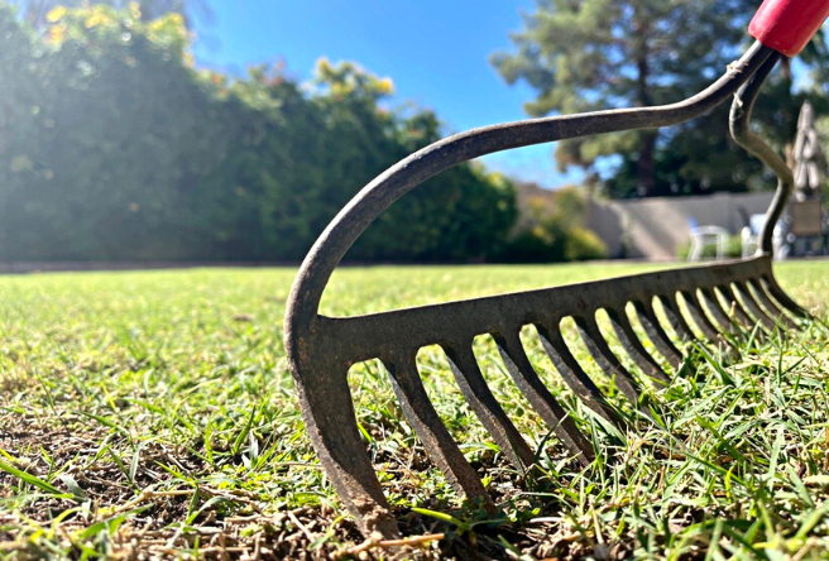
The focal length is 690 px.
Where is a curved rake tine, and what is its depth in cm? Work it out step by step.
Location: (344, 451)
Opposite edges: (315, 383), (384, 535)
Span in pixels = √((384 − 315)² + (535 − 383)²) = 167 px
Real span ≈ 7.2 cm
Distance = focal length × real span ÷ span in pixels = 690 × 7.2 ÷ 167 = 29.7 cm
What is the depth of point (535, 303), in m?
0.396
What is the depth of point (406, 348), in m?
0.340
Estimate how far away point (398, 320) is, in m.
0.343
